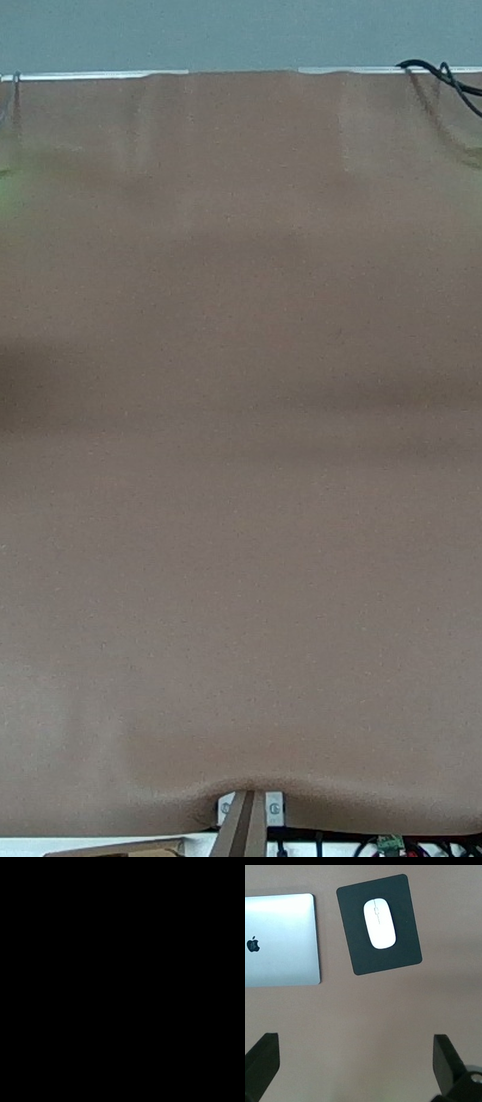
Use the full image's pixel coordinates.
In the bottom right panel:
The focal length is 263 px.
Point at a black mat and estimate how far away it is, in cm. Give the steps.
Location: (384, 962)
Edge pixels: (371, 880), (389, 970)
Span in the image = sqrt((389 - 371)^2 + (970 - 880)^2) = 92 px
Physical span: about 20.9 cm
Distance from the camera = focal length * physical span / span in the image = 263 * 20.9 / 92 = 59.7 cm
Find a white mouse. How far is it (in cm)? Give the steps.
Location: (379, 923)
Edge pixels: (374, 898), (385, 947)
Span in the image = sqrt((385 - 374)^2 + (947 - 898)^2) = 50 px
Physical span: about 11.3 cm
Distance from the camera = focal length * physical span / span in the image = 263 * 11.3 / 50 = 59.4 cm
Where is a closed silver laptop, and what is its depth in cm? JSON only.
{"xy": [252, 940], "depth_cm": 61.0}
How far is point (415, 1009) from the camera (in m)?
0.635
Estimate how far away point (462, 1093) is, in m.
0.095
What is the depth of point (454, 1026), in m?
0.640
